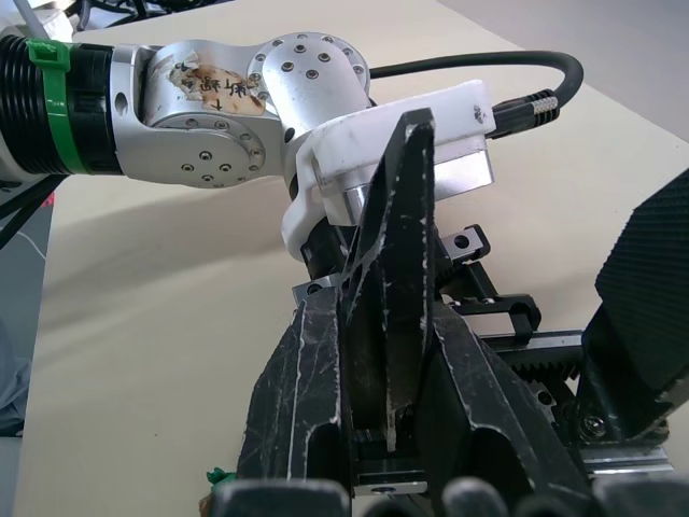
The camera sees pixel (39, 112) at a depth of 168mm.
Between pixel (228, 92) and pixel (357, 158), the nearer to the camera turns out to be pixel (357, 158).
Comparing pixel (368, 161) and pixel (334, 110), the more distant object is pixel (334, 110).
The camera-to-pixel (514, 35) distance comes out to 380mm.
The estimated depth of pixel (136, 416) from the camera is 174mm.
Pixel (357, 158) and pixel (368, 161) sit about 3mm from each other.
